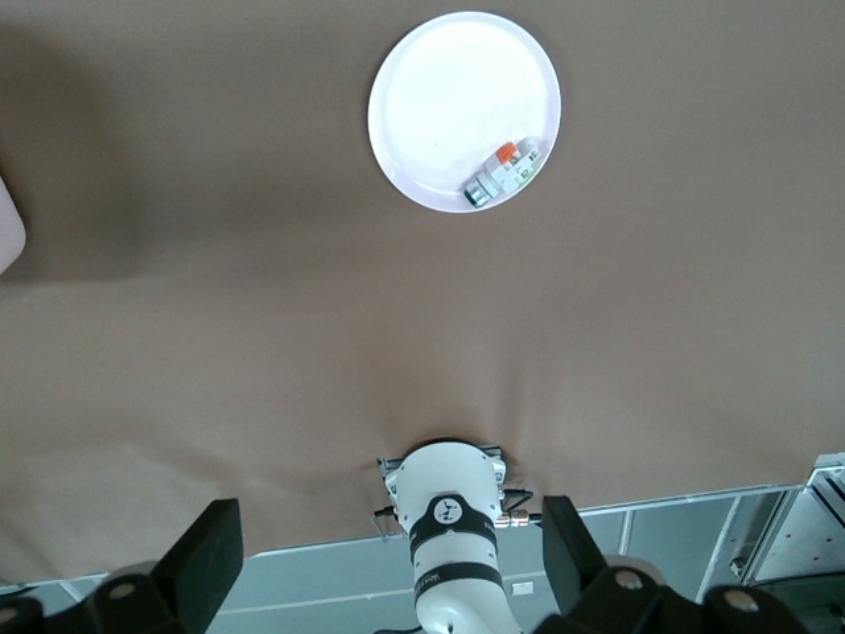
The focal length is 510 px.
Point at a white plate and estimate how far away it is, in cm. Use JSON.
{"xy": [465, 86], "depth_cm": 48.4}
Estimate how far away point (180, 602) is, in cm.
11.3
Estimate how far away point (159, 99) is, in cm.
47.5
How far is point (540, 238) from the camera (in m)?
0.583
